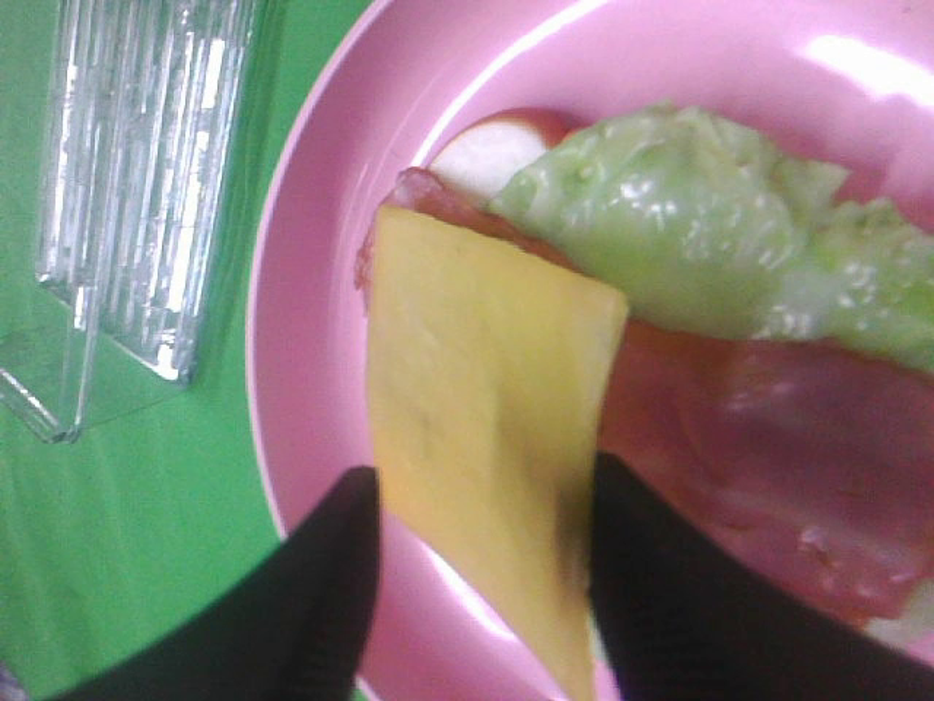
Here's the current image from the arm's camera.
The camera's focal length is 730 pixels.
> Robot, how far forward along the gripper's axis is the cheese @ 475,438 from your fingertips?
(A) 4cm (B) 2cm (C) 1cm (D) 6cm
(B)
